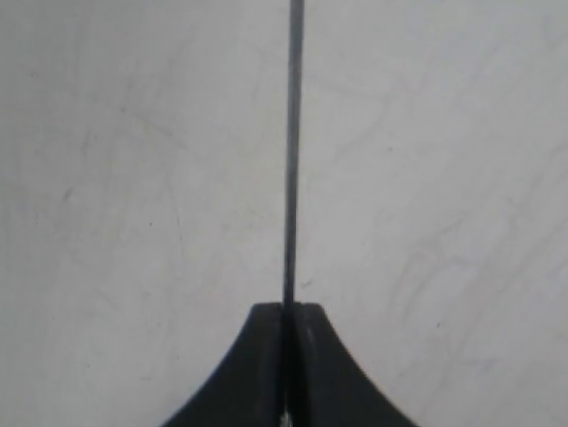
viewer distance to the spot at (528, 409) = 17.5cm.
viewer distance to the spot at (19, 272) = 18.4cm.
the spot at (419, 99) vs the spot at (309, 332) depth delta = 4.4cm.
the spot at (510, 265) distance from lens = 15.8cm.
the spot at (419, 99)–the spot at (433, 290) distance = 6.0cm.
